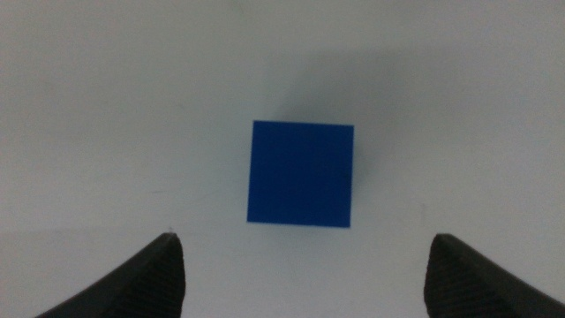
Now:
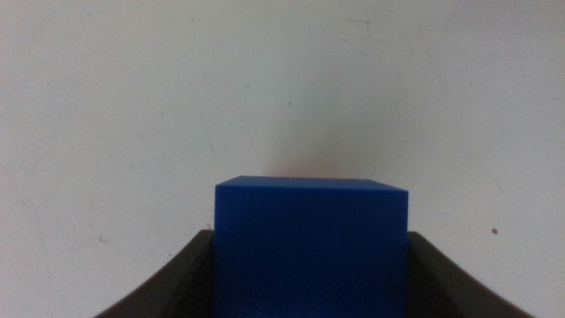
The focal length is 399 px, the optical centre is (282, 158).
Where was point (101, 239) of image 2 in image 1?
out of view
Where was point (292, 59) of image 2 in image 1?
out of view
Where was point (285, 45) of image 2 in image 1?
out of view
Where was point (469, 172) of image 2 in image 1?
out of view
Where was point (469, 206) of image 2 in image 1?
out of view
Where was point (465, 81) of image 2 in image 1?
[39, 232]
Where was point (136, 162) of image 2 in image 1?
out of view
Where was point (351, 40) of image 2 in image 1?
out of view
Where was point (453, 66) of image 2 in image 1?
[26, 216]
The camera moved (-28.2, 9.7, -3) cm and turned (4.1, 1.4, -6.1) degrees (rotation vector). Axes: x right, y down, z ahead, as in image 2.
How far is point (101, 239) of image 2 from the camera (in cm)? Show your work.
Same point in image 1: out of view, so can't triangulate
Depth by eye ≈ 25.3 cm
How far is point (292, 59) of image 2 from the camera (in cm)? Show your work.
Same point in image 1: out of view, so can't triangulate
Depth by eye ≈ 27.2 cm
